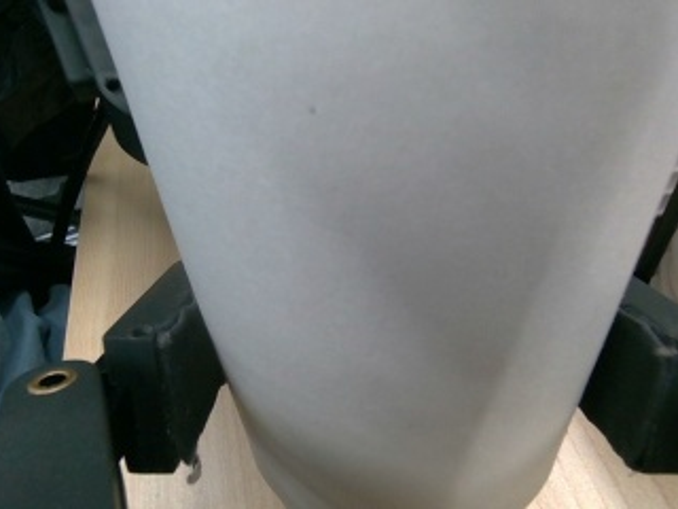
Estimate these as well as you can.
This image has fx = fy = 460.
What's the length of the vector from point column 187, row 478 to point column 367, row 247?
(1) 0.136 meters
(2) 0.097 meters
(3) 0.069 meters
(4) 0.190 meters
4
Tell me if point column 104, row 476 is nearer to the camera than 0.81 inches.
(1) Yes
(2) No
2
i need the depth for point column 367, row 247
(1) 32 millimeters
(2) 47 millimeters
2
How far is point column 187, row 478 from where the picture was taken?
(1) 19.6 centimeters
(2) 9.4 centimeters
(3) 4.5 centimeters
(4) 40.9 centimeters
1
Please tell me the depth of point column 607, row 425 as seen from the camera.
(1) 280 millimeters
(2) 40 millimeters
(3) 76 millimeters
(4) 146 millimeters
3
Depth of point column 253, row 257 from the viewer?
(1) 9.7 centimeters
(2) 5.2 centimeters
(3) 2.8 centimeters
2
